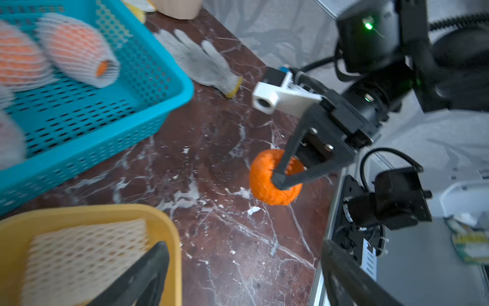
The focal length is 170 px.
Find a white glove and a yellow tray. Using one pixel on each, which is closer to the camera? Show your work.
White glove: pixel (204, 65), depth ~ 42.1 cm
Yellow tray: pixel (44, 222), depth ~ 15.8 cm
Depths: 15.8 < 42.1
Answer: yellow tray
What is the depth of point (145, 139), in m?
0.287
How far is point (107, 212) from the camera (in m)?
0.173
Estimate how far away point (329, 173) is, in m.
0.160
